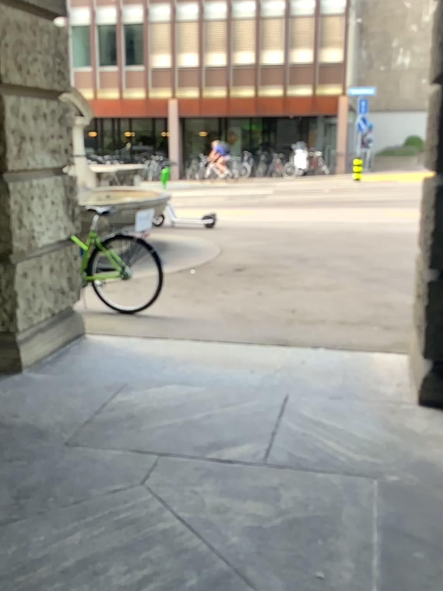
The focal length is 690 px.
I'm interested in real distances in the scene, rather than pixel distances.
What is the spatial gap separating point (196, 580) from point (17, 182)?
291 cm

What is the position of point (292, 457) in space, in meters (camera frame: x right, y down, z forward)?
(0.33, 0.76, 3.26)

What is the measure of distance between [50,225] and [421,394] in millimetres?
2667

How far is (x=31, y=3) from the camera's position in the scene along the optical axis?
4183mm

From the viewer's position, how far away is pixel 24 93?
430 cm

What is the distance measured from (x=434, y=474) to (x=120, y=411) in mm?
1669

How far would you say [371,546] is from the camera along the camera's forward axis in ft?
8.32

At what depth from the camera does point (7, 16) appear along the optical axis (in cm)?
414

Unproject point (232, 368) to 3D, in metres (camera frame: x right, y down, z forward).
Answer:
(0.07, 0.48, 4.56)

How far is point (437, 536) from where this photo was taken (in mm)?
2610

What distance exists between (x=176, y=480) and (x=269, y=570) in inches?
29.0

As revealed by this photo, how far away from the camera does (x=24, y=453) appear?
3.25 meters

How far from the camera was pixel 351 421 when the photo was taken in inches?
145

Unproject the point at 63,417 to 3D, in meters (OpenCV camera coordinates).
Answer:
(-0.84, 0.65, 3.69)

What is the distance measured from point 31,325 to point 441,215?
267 centimetres

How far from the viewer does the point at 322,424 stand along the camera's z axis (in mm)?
3631

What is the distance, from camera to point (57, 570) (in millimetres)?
2384
